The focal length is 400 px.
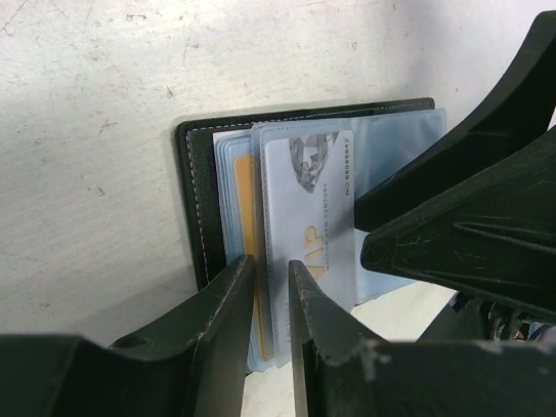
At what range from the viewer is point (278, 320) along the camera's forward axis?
0.162 meters

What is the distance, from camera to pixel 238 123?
0.149 m

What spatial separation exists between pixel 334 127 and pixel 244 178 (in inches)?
1.93

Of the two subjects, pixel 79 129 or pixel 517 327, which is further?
pixel 517 327

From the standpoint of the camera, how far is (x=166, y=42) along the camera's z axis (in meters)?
0.133

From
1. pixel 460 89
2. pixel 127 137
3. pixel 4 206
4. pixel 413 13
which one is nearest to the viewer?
pixel 4 206

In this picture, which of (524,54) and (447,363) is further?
(524,54)

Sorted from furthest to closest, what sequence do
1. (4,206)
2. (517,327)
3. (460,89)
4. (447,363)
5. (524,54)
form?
(517,327) > (460,89) > (524,54) > (4,206) > (447,363)

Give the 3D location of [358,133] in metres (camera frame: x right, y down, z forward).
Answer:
(0.037, -0.034, 0.184)

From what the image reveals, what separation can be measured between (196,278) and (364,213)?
82mm

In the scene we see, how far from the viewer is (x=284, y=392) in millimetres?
185

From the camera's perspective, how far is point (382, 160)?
0.199 metres

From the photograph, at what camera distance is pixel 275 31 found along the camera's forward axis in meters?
0.164

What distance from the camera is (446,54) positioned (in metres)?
0.264

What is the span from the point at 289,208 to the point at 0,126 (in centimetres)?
9.5

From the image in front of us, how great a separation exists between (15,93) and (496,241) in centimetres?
15.5

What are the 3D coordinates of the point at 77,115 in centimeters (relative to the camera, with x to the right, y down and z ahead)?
(-5.8, -2.7, 11.6)

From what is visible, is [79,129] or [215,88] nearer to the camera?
[79,129]

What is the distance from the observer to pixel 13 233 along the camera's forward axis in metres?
0.107

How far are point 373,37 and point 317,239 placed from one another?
112mm

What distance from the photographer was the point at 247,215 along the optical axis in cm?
14.9

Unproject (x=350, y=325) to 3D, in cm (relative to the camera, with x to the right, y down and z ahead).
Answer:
(1.5, 2.5, 8.4)

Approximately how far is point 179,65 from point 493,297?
0.454ft
